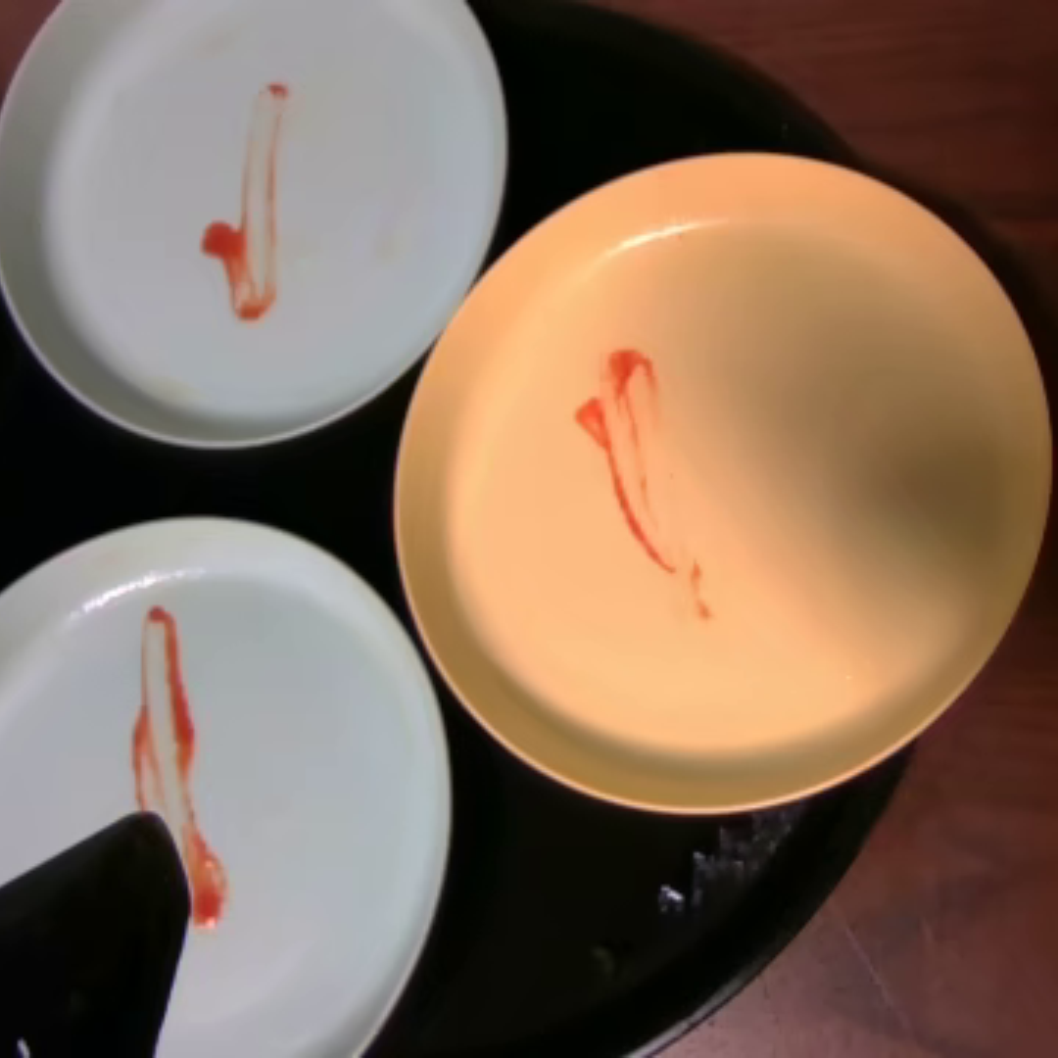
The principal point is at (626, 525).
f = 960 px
Identify the sauce drop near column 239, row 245 and give its position relative to the camera as x, y, z in millimeters, using the axes x right, y down, z forward.
(-133, -96, 325)
